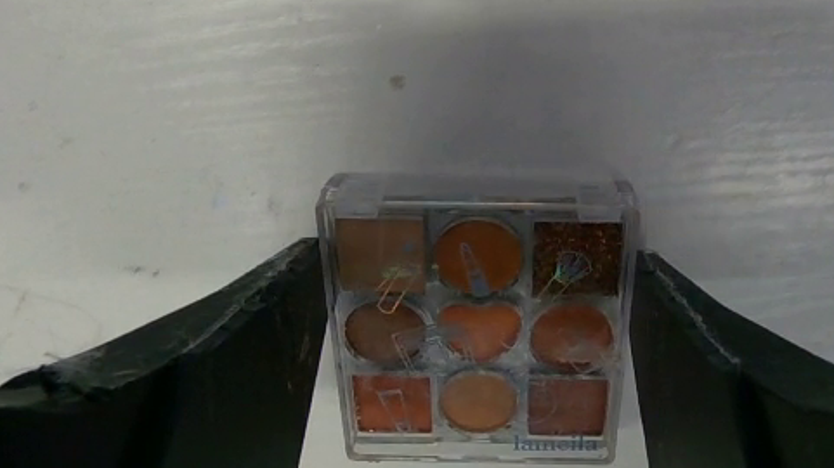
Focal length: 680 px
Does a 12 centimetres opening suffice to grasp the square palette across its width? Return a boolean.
True

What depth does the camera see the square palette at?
Approximately 13.6 centimetres.

